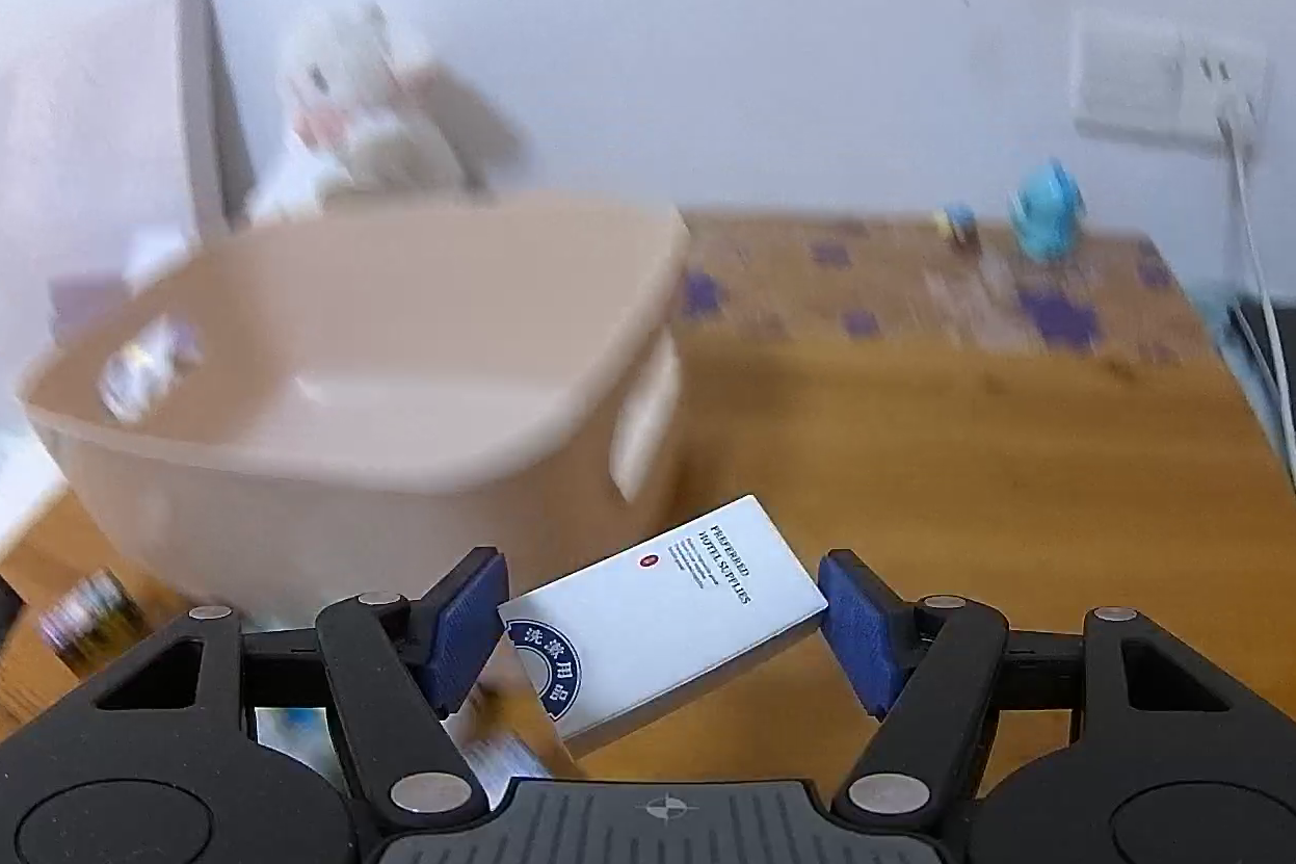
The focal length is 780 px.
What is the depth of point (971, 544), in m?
0.317
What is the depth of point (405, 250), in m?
0.405
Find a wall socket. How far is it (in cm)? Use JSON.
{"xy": [1140, 77], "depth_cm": 48.4}
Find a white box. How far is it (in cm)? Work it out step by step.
Location: (620, 640)
Opposite edges: (533, 683), (795, 556)
Apparent size = sqrt((795 - 533)^2 + (683 - 556)^2) = 291 px
Actual size: about 5.1 cm
Depth = focal length * actual size / apparent size = 780 * 5.1 / 291 = 13.7 cm
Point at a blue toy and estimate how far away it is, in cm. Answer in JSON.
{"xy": [1048, 204], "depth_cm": 50.5}
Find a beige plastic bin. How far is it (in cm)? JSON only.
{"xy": [413, 383], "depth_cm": 45.0}
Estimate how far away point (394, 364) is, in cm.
44.8
